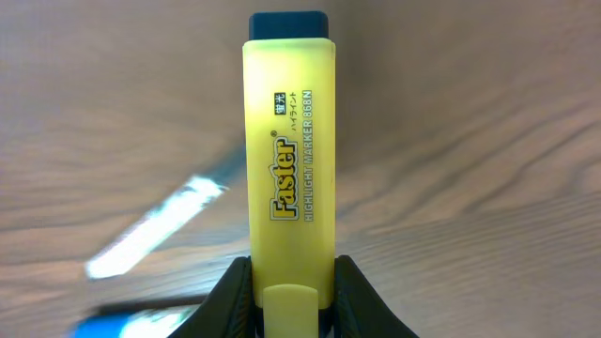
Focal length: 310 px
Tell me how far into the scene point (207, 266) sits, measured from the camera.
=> 22.0 cm.
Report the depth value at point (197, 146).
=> 22.6 cm.
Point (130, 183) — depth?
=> 22.6 cm.
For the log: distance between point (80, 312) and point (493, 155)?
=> 32.2 cm.
